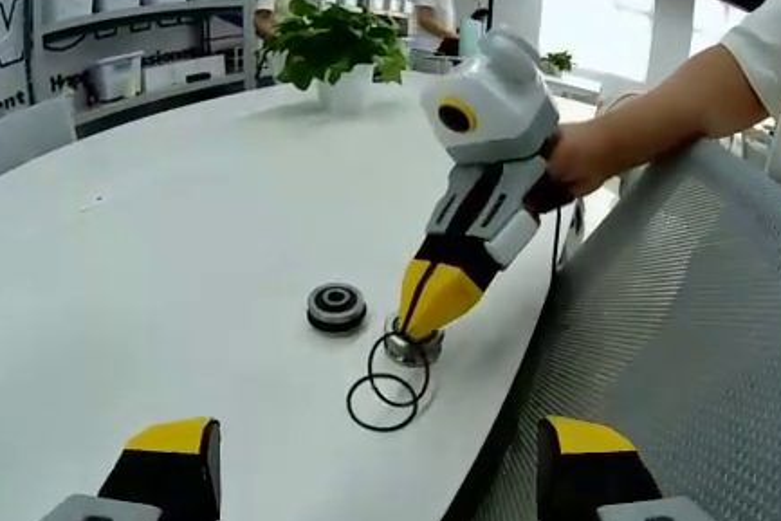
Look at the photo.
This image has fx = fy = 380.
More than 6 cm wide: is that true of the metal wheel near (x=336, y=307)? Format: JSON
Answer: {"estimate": false}
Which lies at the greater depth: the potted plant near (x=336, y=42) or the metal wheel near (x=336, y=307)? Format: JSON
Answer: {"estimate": "potted plant"}
